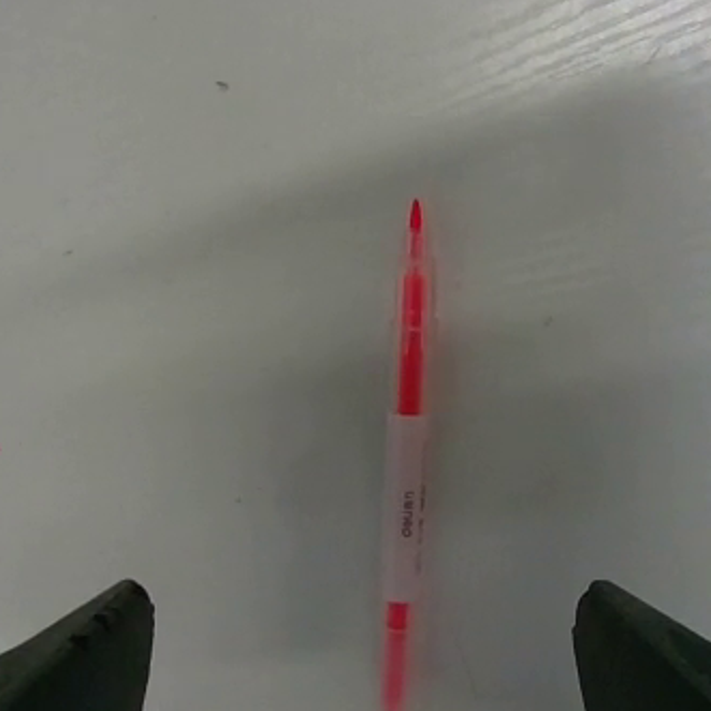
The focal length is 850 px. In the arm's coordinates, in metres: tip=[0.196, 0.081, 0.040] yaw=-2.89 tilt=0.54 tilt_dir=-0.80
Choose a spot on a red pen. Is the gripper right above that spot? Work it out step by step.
Red pen: at (409, 415)
Where the gripper would land: (430, 482)
Offset right in the image: about -0.005 m
Offset up in the image: about 0.017 m
Image right, in the arm's axes = (cos(yaw), sin(yaw)) = (cos(-2.89), sin(-2.89)) = (-0.969, -0.249)
Image up, in the arm's axes = (-sin(yaw), cos(yaw)) = (0.249, -0.969)
Move = offset right * image right + offset up * image up = -0.005 * (-0.969, -0.249) + 0.017 * (0.249, -0.969) = (0.009, -0.015) m
New position = tip + move = (0.196, 0.081) + (0.009, -0.015) = (0.205, 0.066) m
Distance to move = sqrt(0.009^2 + (-0.015)^2) = 0.017 m
Lined up (within 0.02 m)? 0.017 < 0.02, so yes
